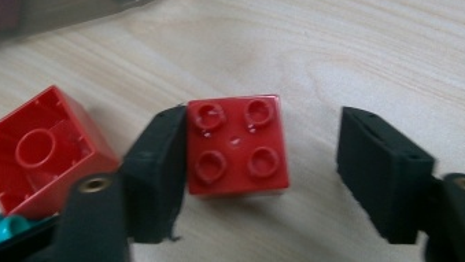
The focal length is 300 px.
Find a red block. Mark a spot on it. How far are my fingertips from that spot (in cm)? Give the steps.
Where the fingertips would meet: pixel (261, 125), depth ~ 11.2 cm
Red block: pixel (236, 146), depth ~ 8.5 cm
Ahead = object depth - fingertip depth = 8.5 - 11.2 = -2.7 cm
Right of the fingertips ~ -0.9 cm
Down from the fingertips ~ 0.4 cm
Total distance = sqrt(ahead**2 + right**2 + down**2) = sqrt((-2.7)**2 + (-0.9)**2 + 0.4**2) = 2.9 cm
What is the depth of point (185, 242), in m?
0.10
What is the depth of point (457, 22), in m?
0.13
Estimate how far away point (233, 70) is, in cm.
12.9
